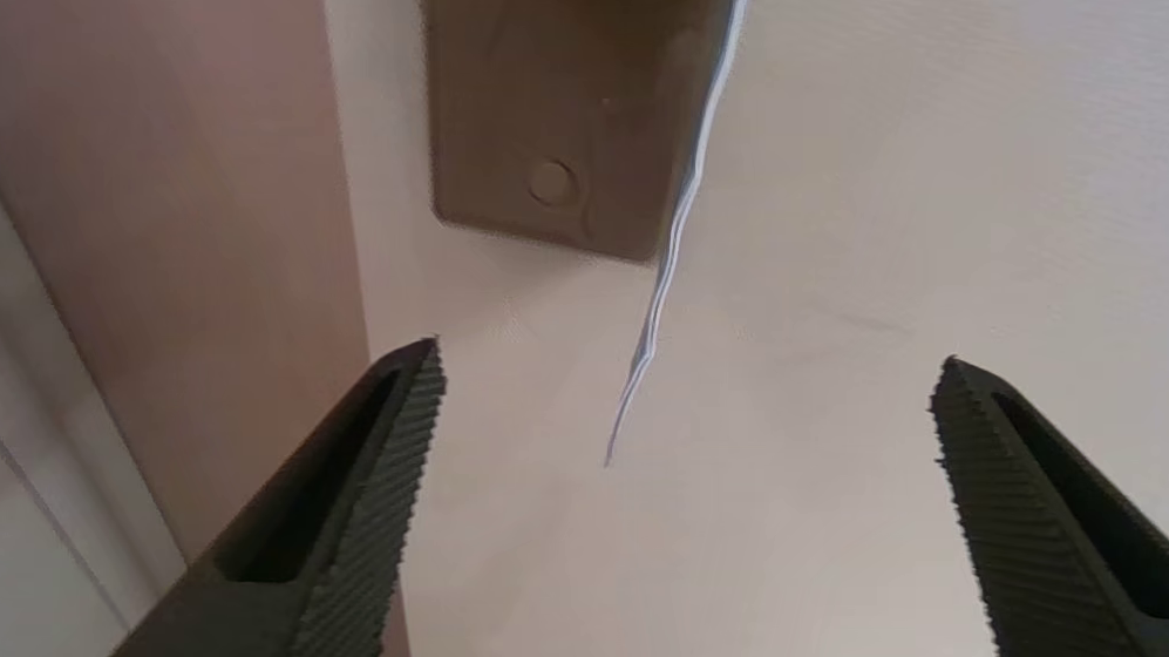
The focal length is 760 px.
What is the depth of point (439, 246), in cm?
26.8
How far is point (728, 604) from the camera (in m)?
0.341
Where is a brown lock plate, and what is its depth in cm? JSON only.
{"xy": [571, 66], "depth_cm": 20.3}
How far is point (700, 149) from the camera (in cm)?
21.6
